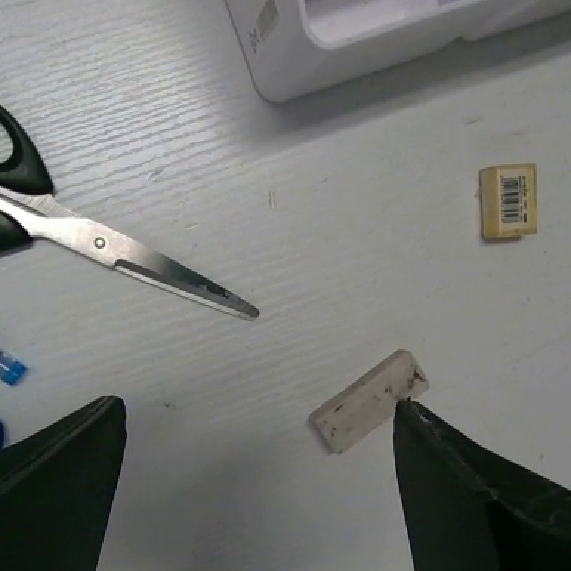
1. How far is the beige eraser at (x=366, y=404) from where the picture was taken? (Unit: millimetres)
~261 mm
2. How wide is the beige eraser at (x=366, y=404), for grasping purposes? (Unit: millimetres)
~22 mm
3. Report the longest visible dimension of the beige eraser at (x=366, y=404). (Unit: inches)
~2.1 in
